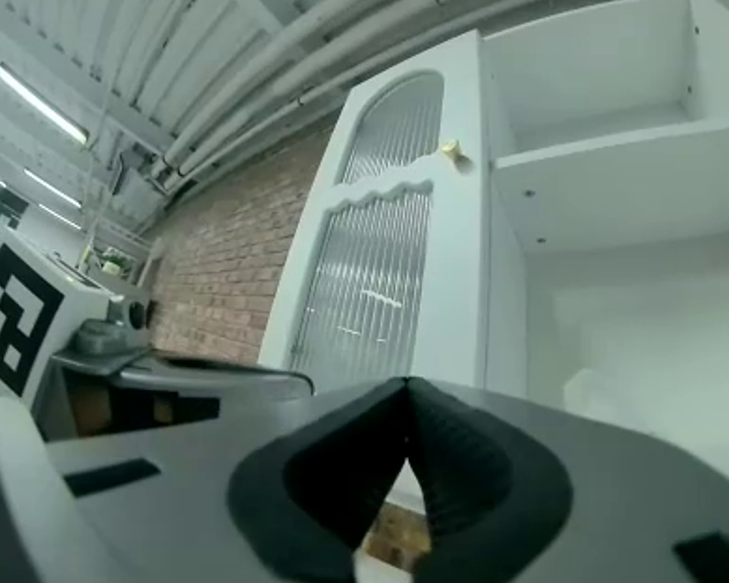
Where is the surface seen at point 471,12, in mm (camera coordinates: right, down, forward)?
(336, -946, 640)

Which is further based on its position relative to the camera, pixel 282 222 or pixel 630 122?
pixel 282 222

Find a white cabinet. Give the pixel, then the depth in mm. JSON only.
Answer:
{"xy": [664, 171], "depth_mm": 179}

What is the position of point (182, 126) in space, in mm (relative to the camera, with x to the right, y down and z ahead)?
(-1661, -1373, 2076)

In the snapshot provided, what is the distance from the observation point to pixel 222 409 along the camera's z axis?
134 mm

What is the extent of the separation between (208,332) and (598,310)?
1.333 meters

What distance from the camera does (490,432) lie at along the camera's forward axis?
0.232 ft

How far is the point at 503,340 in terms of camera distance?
26.0 cm

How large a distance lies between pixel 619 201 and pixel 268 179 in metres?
1.474

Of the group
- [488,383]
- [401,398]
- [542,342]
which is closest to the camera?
[401,398]

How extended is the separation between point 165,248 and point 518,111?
112.31 inches

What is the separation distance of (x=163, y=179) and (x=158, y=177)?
0.075 meters

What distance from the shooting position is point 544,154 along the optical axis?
0.225 metres

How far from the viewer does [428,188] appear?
29.6 centimetres

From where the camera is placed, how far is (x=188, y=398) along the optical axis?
0.404 feet

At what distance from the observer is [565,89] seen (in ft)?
1.179

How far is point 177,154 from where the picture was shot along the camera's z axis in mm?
1843

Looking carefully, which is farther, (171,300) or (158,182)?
(158,182)
